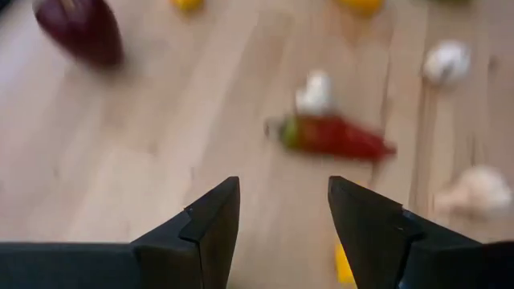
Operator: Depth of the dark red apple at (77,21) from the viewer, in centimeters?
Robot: 24.3 centimeters, roughly.
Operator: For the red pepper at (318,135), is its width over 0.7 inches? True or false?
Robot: true
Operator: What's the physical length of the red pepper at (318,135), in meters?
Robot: 0.115 meters.
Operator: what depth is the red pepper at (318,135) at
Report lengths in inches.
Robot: Maybe 10.7 inches.
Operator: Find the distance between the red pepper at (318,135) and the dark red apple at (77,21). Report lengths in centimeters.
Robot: About 25.8 centimeters apart.
